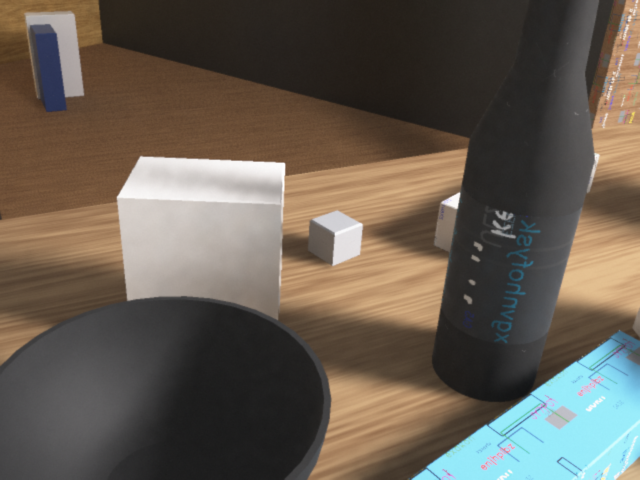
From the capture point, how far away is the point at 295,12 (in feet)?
11.692

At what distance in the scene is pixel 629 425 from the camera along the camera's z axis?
31.2 cm

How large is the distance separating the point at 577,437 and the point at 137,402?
20.9 cm

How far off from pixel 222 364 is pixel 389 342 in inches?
4.59

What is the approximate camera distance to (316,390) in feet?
0.979

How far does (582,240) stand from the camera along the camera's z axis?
0.546 m

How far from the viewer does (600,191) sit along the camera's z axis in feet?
2.076

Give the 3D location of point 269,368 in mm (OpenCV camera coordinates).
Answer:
(-25, 63, 332)

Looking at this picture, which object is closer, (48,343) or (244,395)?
(48,343)

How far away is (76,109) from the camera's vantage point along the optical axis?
333.8 cm

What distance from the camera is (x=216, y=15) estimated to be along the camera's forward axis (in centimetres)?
386.6

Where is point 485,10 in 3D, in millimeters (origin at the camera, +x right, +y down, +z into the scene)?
(734, -1018, 3009)

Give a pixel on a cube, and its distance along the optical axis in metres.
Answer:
[334, 237], 0.477 metres

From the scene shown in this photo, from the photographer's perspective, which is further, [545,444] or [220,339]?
[220,339]

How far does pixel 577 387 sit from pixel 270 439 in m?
0.152

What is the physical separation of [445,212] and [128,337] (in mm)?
262

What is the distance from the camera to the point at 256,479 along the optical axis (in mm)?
309
